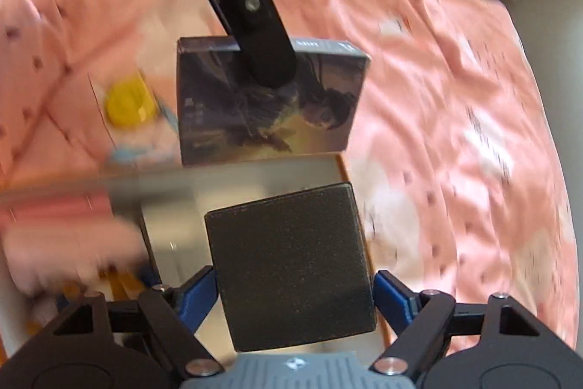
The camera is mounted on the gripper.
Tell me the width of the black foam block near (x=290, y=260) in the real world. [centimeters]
Width-wise, the black foam block near (x=290, y=260) comes in at 5.9 centimeters.
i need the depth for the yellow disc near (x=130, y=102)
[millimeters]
Measured from the camera, the yellow disc near (x=130, y=102) is 301 millimeters away.
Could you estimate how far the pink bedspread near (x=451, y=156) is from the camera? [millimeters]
Seen from the camera, the pink bedspread near (x=451, y=156) lies at a depth of 543 millimeters.
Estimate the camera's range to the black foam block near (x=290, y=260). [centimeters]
The z-distance from the camera to the black foam block near (x=290, y=260) is 12.3 centimeters.
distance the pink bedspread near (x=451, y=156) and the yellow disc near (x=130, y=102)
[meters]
The Euclidean distance from the pink bedspread near (x=451, y=156) to the yellow disc near (x=130, y=102) measures 0.525 meters.
